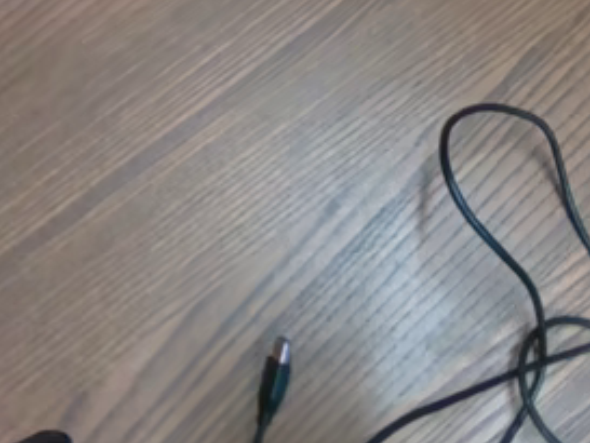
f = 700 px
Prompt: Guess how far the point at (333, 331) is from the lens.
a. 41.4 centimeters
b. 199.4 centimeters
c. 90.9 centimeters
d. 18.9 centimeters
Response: a

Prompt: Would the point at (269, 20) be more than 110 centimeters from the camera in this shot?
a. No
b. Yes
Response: a

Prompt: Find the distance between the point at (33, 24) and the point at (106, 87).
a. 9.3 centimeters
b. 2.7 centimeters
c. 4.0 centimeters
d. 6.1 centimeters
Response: d

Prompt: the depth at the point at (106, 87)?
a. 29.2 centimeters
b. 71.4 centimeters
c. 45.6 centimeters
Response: c

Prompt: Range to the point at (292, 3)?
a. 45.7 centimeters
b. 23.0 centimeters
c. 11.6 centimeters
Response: a

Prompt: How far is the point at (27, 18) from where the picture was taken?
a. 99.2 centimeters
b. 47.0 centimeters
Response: b

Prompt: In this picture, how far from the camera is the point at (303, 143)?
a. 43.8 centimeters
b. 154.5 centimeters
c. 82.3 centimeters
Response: a

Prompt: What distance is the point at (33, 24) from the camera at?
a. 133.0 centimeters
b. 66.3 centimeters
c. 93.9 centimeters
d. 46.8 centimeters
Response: d

